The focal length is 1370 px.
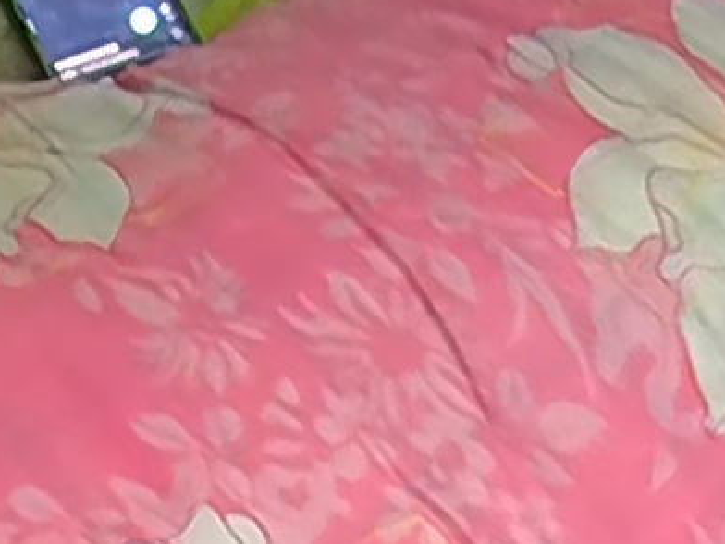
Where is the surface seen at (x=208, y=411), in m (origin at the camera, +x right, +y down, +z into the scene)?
(-0.046, 0.042, 0.420)

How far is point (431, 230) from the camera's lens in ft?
1.54

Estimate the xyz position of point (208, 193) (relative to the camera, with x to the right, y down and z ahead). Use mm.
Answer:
(-55, -28, 493)

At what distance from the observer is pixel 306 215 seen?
1.564ft

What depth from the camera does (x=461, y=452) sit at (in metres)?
0.42

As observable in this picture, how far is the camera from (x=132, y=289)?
452 millimetres

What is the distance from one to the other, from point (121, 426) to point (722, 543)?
0.20 meters

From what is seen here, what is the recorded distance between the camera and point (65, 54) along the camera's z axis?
63.5 centimetres

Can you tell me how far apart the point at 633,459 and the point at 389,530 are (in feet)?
0.29

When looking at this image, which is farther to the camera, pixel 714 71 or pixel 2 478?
pixel 714 71

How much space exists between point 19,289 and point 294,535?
127 millimetres

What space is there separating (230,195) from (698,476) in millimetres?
188

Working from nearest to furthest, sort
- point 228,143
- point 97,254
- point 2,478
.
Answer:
point 2,478 < point 97,254 < point 228,143

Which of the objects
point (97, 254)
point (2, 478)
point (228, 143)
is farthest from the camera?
point (228, 143)

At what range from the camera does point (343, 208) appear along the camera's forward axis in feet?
1.56

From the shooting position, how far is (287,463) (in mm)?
412

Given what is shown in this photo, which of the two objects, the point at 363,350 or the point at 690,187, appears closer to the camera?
the point at 363,350

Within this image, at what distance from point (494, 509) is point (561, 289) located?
0.279 feet

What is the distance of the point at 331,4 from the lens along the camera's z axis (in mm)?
610

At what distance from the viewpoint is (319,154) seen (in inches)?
19.67

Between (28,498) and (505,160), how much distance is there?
20.6 centimetres

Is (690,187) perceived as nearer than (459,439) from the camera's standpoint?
No

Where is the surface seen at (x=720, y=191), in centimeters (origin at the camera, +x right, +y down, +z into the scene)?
(13.4, -3.0, 50.4)
